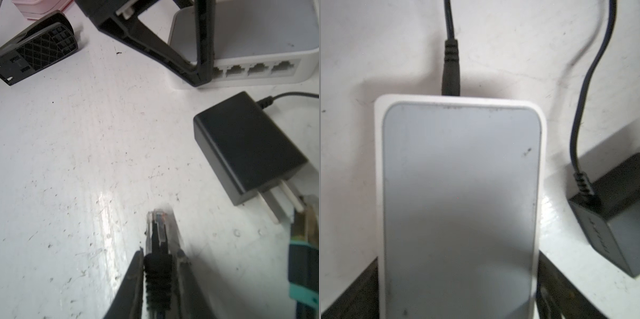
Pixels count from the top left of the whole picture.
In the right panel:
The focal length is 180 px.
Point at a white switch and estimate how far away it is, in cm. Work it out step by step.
Pixel: (459, 207)
Endpoints: (377, 206), (540, 206)
Size in pixels = 540 − 377 = 163 px
True size ≈ 6.8 cm
Distance from the camera = focal length × true size ÷ size in pixels = 180 × 6.8 ÷ 163 = 7.5 cm
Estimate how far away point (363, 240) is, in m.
0.095
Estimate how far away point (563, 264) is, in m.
0.108
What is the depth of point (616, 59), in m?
0.096
